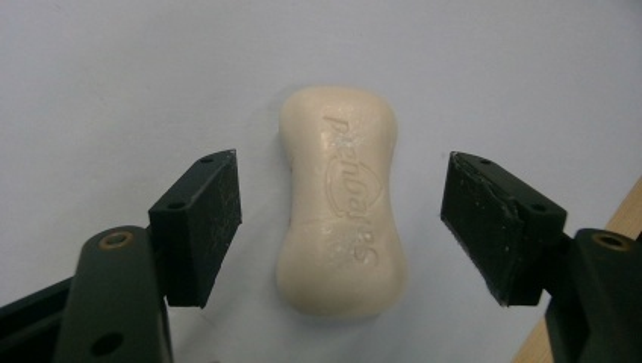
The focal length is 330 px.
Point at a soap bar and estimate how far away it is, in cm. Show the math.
Pixel: (344, 204)
Edge pixels: (340, 86), (340, 316)
Span in pixels = 316 - 86 = 230 px
Physical span ~ 8.9 cm
Depth = focal length * physical span / span in pixels = 330 * 8.9 / 230 = 12.8 cm
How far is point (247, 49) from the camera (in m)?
0.163
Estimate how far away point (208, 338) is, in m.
0.129
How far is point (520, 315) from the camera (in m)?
0.155
